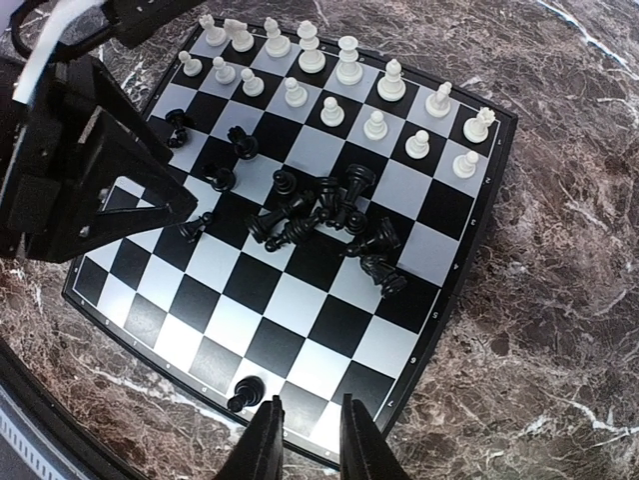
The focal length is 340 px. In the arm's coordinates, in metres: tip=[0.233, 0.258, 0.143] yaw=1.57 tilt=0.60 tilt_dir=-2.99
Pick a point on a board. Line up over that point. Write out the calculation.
Board: at (216, 310)
Spot straight below the gripper: (331, 350)
Offset right in the image ≈ -0.076 m
Offset up in the image ≈ 0.024 m
Image right, in the arm's axes = (cos(yaw), sin(yaw)) = (cos(1.57), sin(1.57)) = (0.001, 1.000)
Image up, in the arm's axes = (-sin(yaw), cos(yaw)) = (-1.000, 0.001)
Move = offset right × image right + offset up × image up = -0.076 × (0.001, 1.000) + 0.024 × (-1.000, 0.001) = (-0.024, -0.076) m
Goal = tip + move = (0.233, 0.258) + (-0.024, -0.076) = (0.209, 0.182) m
Distance to move = √((-0.024)² + (-0.076)²) = 0.080 m
Lined up to begin with (within 0.02 m)? 0.080 ≥ 0.02, so no
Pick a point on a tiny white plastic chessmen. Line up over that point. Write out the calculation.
Tiny white plastic chessmen: at (437, 102)
Spot straight below the gripper: (331, 350)
Offset right in the image ≈ 0.073 m
Offset up in the image ≈ 0.153 m
Image right, in the arm's axes = (cos(yaw), sin(yaw)) = (cos(1.57), sin(1.57)) = (0.001, 1.000)
Image up, in the arm's axes = (-sin(yaw), cos(yaw)) = (-1.000, 0.001)
Move = offset right × image right + offset up × image up = 0.073 × (0.001, 1.000) + 0.153 × (-1.000, 0.001) = (-0.153, 0.073) m
Goal = tip + move = (0.233, 0.258) + (-0.153, 0.073) = (0.080, 0.331) m
Distance to move = √((-0.153)² + 0.073²) = 0.170 m
Lined up to begin with (within 0.02 m)? 0.170 ≥ 0.02, so no
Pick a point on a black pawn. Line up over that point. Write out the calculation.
Black pawn: at (250, 389)
Spot straight below the gripper: (331, 350)
Offset right in the image ≈ -0.051 m
Offset up in the image ≈ -0.027 m
Image right, in the arm's axes = (cos(yaw), sin(yaw)) = (cos(1.57), sin(1.57)) = (0.001, 1.000)
Image up, in the arm's axes = (-sin(yaw), cos(yaw)) = (-1.000, 0.001)
Move = offset right × image right + offset up × image up = -0.051 × (0.001, 1.000) + (-0.027) × (-1.000, 0.001) = (0.027, -0.051) m
Goal = tip + move = (0.233, 0.258) + (0.027, -0.051) = (0.260, 0.207) m
Distance to move = √(0.027² + (-0.051)²) = 0.058 m
Lined up to begin with (within 0.02 m)? 0.058 ≥ 0.02, so no
